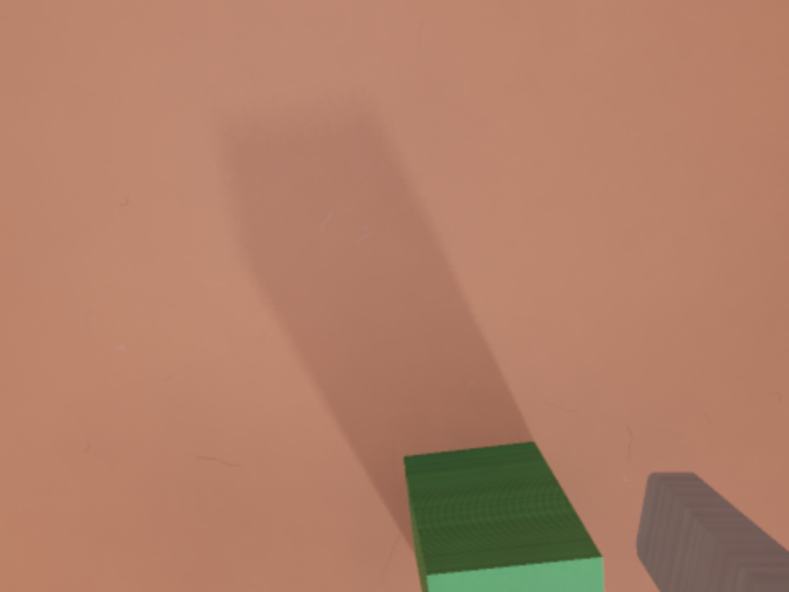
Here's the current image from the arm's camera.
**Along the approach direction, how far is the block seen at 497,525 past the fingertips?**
About 2.4 centimeters.

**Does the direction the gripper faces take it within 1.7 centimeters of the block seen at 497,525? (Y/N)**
N.

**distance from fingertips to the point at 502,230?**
About 7.4 centimeters.

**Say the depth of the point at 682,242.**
About 14.5 centimeters.

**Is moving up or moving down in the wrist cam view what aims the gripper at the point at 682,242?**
Up.

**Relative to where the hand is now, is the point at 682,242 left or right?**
Right.

